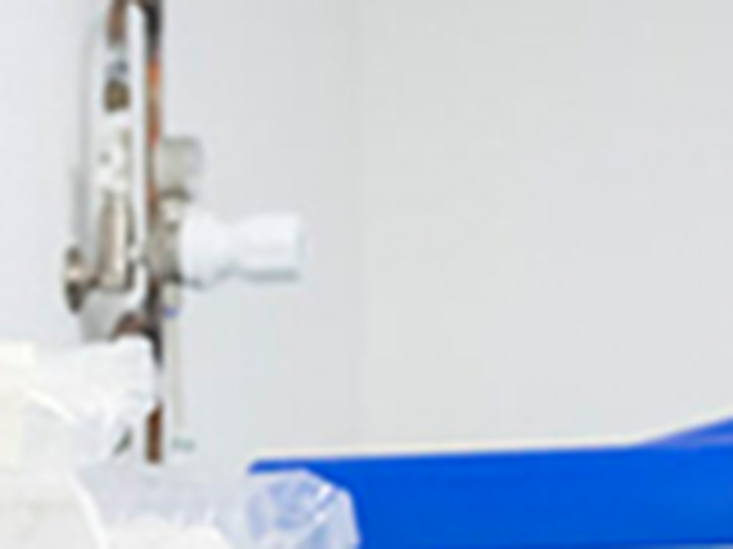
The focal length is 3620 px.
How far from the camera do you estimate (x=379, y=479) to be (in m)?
1.76

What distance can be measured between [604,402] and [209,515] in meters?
1.74

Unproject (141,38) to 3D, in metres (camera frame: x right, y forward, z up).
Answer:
(-0.16, 2.62, 0.17)

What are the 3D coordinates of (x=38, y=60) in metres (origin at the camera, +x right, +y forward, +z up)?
(-0.23, 2.49, 0.15)

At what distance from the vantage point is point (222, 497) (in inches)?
61.8

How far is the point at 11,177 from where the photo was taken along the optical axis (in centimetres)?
243

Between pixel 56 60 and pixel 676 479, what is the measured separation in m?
0.92

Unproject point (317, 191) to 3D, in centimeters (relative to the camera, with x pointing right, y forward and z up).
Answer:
(-4, 318, 7)

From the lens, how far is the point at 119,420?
5.39 feet

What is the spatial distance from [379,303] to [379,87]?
0.20m

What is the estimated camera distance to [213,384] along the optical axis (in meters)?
2.76

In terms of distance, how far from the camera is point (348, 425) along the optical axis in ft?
10.8

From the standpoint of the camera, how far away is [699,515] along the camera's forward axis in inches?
67.7

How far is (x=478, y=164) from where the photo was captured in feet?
10.9

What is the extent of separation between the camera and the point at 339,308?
10.6 feet

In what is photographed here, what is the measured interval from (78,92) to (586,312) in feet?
2.70

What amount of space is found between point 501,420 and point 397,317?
0.14 m
